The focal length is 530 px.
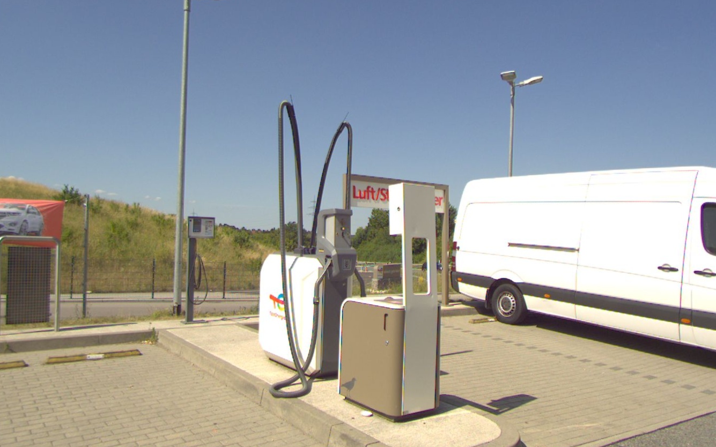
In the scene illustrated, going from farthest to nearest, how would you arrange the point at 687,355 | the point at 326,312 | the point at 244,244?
the point at 244,244 > the point at 687,355 > the point at 326,312

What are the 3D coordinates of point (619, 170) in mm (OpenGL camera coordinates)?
(3832, 753, -8172)

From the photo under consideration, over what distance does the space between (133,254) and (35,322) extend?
82.3 feet

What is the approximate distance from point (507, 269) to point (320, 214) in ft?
18.8

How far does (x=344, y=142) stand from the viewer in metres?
5.67

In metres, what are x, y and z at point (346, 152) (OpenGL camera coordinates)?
(-0.13, 0.70, -5.47)

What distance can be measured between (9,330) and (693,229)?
28.5 feet

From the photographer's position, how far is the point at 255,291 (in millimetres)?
5256

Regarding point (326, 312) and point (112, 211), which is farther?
point (112, 211)

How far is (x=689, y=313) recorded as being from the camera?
23.4ft

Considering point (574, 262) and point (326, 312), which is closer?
point (326, 312)

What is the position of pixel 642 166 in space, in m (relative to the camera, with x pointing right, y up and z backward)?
(4.02, 0.77, -7.89)

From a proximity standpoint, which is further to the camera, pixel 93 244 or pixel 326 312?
pixel 93 244

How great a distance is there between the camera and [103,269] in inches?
1067

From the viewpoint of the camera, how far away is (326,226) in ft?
15.6

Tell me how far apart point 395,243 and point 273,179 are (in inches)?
64.9

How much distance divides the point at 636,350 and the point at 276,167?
5.81m

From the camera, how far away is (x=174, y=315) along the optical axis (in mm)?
7609

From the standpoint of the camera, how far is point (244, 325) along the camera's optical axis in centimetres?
712

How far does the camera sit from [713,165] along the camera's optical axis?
7.21 meters

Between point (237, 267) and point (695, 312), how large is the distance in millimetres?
31509

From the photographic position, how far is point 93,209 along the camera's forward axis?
39.1 m

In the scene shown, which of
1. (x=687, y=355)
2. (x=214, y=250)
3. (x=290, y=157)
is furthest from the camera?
(x=214, y=250)
